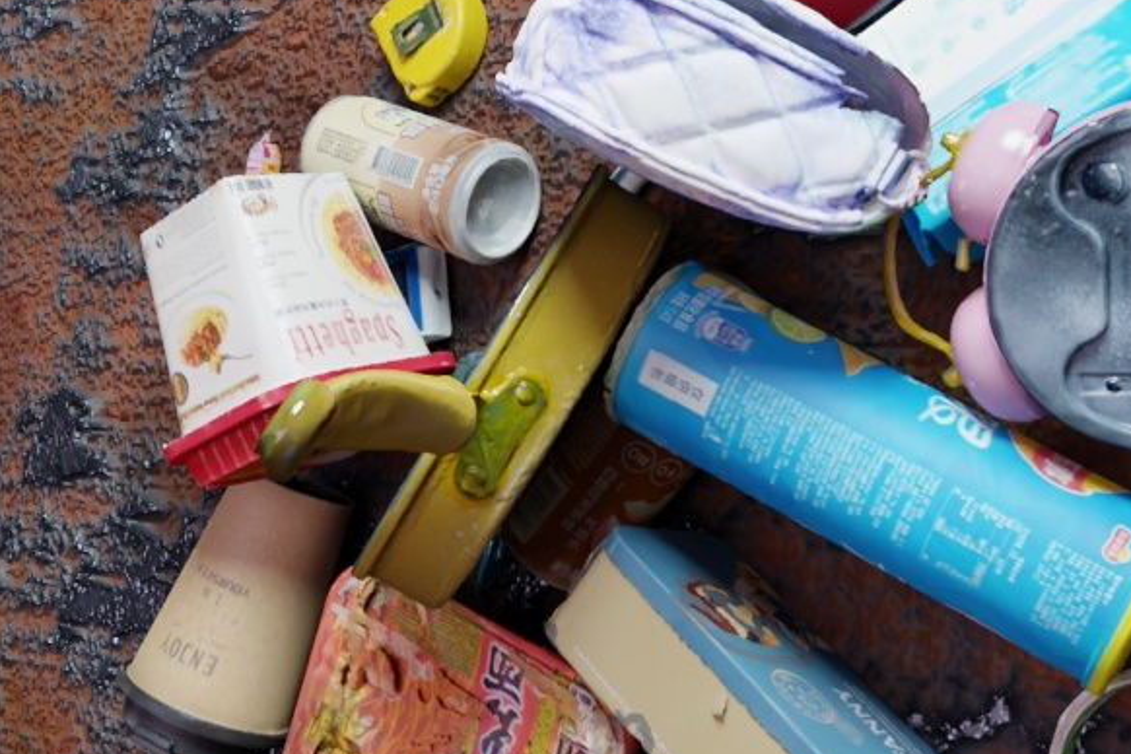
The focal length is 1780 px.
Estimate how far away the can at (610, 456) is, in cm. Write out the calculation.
Edges: (700, 272), (521, 563)
Real size: about 14.7 cm
Size in pixels = sqrt((700 - 521)^2 + (563 - 272)^2) = 342 px
Depth = focal length * real size / size in pixels = 1780 * 14.7 / 342 = 76.5 cm
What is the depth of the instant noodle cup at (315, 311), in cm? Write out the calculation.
Edges: (165, 459), (416, 322)
Real size: about 13.3 cm
Size in pixels = sqrt((416 - 165)^2 + (459 - 322)^2) = 286 px
Depth = focal length * real size / size in pixels = 1780 * 13.3 / 286 = 82.8 cm
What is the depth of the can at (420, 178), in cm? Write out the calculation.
Edges: (301, 139), (538, 217)
Real size: about 12.0 cm
Size in pixels = sqrt((538 - 301)^2 + (217 - 139)^2) = 250 px
Depth = focal length * real size / size in pixels = 1780 * 12.0 / 250 = 85.4 cm
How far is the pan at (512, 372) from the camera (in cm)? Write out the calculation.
Edges: (632, 190), (355, 571)
Real size: about 17.3 cm
Size in pixels = sqrt((632 - 355)^2 + (571 - 190)^2) = 471 px
Depth = focal length * real size / size in pixels = 1780 * 17.3 / 471 = 65.4 cm
